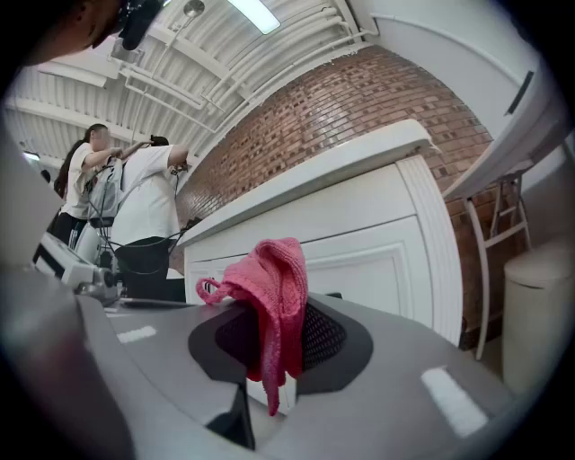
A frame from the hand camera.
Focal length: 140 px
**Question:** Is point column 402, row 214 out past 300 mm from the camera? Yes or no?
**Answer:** no

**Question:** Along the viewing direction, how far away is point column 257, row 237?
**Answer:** 341 mm

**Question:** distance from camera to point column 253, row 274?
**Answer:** 81 mm

